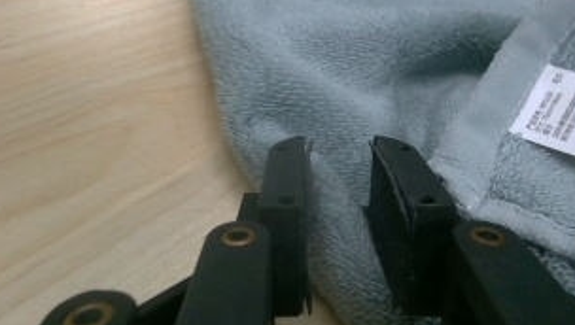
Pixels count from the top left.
The surface at (x=350, y=320) lies at roughly 9 cm from the camera.
As far as I can tell, the surface at (x=161, y=163) is 13 cm from the camera.
Of the surface at (x=193, y=102) and the surface at (x=356, y=205), the lower depth value goes to the surface at (x=356, y=205).
The distance between the lens and the surface at (x=345, y=74) is 15 cm.
Of the surface at (x=292, y=10) and the surface at (x=193, y=222), the camera is closer to the surface at (x=193, y=222).
